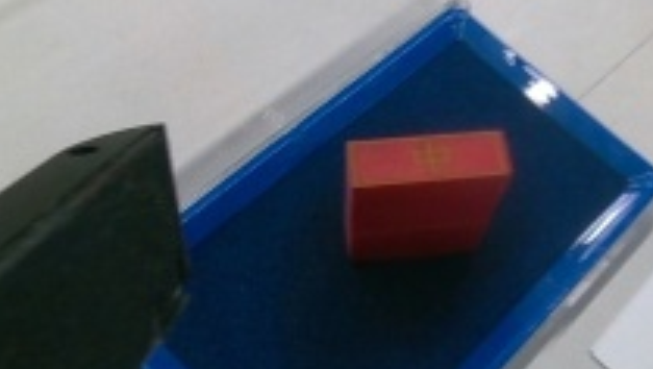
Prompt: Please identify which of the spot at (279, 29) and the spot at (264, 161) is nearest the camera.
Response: spot at (264, 161)

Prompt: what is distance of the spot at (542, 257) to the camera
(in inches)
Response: 6.6

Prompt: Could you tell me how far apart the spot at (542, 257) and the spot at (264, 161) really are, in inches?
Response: 3.0

